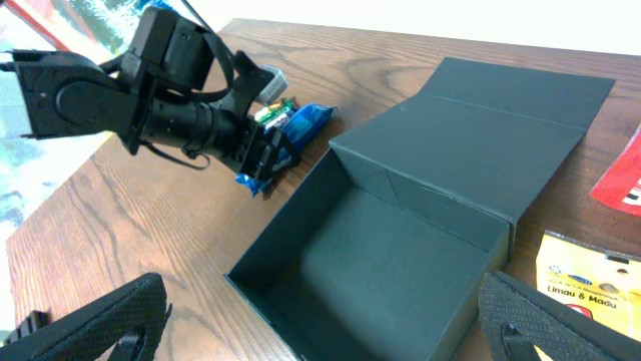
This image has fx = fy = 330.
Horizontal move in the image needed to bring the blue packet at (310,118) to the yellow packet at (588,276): right.
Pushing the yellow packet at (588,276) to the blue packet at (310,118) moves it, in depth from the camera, farther
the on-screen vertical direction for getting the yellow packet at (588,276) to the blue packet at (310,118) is up
